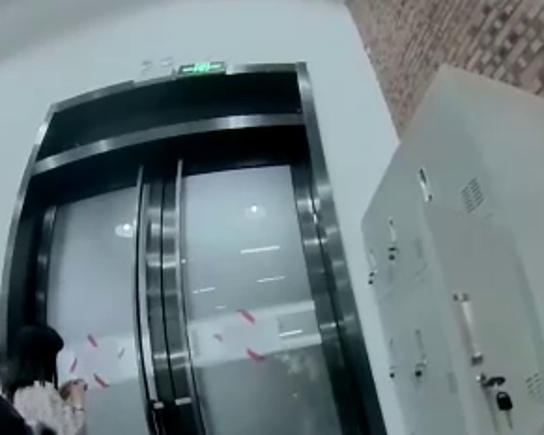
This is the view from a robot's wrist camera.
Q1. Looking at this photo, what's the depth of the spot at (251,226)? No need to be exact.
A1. 1.8 meters

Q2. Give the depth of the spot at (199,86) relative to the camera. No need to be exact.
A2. 2.3 meters

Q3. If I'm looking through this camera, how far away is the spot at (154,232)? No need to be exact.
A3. 1.8 meters

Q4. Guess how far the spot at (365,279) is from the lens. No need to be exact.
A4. 1.3 meters

